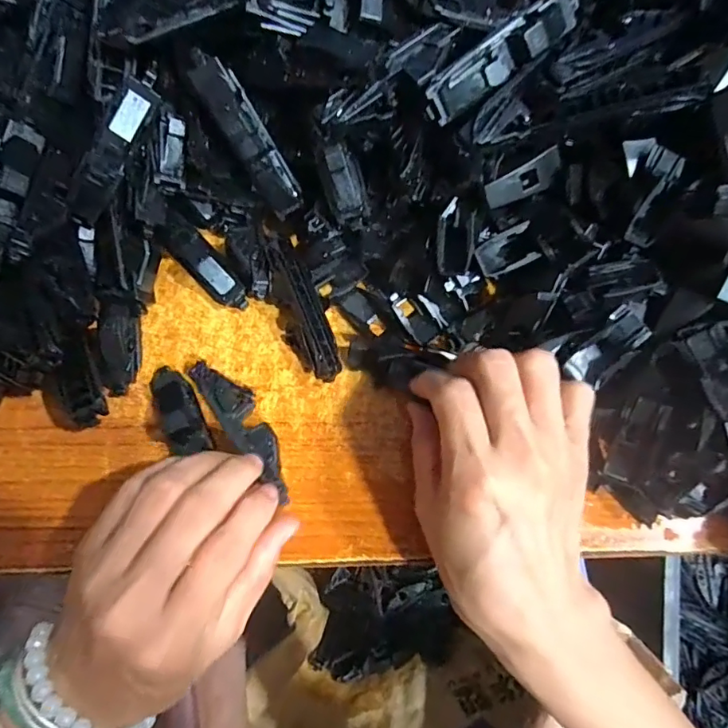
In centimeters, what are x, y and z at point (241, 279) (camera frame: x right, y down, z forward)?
(-6.6, -4.5, 26.8)

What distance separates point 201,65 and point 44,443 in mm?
199

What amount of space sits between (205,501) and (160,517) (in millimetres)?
17

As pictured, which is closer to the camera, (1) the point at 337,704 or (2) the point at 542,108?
(2) the point at 542,108

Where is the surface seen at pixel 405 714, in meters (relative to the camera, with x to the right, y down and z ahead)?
(0.045, 0.375, 0.542)

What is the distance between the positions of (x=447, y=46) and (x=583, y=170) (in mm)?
87

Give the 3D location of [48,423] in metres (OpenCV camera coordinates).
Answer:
(-0.165, 0.031, 0.262)

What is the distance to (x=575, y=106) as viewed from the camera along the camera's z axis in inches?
9.05

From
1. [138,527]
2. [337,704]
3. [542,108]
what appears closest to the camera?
[138,527]

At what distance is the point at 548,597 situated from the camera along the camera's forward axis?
20.0cm

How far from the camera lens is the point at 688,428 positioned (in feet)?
0.74

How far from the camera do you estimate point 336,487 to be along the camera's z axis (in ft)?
0.83

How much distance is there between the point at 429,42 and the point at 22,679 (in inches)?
12.38

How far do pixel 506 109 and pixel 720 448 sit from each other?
188 mm

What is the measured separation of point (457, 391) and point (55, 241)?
0.21 metres

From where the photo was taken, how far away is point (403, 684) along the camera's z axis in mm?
584

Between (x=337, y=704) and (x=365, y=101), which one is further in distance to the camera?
(x=337, y=704)

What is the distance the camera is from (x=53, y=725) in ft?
0.66

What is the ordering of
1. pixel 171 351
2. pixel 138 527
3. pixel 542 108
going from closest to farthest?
1. pixel 138 527
2. pixel 542 108
3. pixel 171 351

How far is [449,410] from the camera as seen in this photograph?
20.1 centimetres

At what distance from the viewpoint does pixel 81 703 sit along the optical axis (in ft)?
0.67

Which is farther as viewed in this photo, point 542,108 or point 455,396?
point 542,108

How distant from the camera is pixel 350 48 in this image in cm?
21.0
